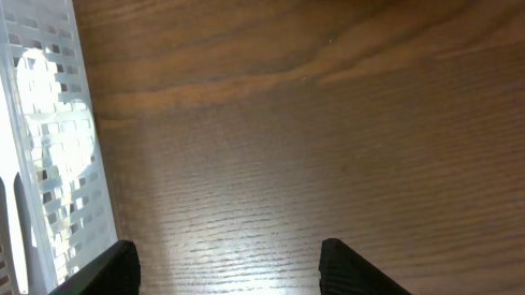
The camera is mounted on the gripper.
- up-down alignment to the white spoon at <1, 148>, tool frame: 5.6 cm down
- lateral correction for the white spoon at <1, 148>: left
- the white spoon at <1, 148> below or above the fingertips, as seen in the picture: above
